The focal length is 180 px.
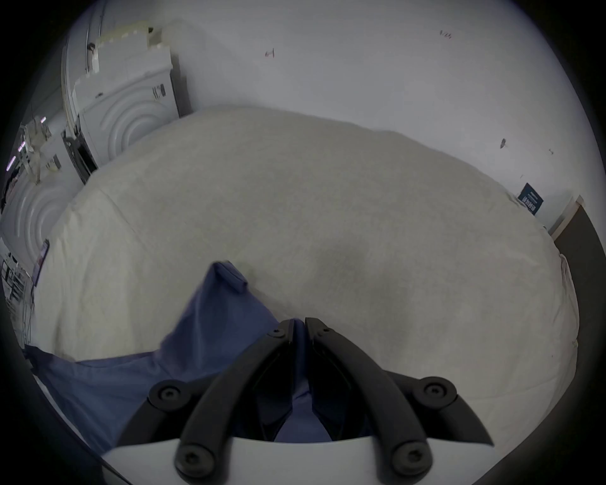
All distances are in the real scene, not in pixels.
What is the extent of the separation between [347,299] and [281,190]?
178mm

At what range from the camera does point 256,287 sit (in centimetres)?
17.1

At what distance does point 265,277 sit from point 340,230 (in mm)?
105

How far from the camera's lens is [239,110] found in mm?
594

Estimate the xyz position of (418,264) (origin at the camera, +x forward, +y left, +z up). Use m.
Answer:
(0.191, -0.141, -0.026)

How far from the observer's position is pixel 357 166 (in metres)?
0.316

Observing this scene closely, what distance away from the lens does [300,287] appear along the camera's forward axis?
0.569 feet

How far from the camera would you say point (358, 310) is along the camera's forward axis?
16.0 centimetres

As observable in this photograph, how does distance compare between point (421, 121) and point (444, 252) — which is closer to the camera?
point (444, 252)

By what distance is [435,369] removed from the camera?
0.118 meters

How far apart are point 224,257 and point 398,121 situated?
0.706 meters

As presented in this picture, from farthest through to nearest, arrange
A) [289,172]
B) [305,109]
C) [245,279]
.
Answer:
[305,109] > [289,172] > [245,279]

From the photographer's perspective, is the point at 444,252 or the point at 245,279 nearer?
the point at 245,279

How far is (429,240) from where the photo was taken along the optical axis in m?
0.213

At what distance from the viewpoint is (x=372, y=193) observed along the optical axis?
10.49 inches

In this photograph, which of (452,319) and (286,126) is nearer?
(452,319)

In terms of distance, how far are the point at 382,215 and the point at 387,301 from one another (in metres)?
0.126

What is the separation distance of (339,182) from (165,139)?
1.999ft

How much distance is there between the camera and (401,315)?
0.156 m

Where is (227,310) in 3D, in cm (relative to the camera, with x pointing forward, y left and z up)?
(14.6, 6.8, -6.1)

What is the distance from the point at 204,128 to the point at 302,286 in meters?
0.609

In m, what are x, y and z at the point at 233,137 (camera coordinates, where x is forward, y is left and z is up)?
(0.393, 0.182, 0.273)

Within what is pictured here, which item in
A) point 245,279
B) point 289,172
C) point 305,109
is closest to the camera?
point 245,279
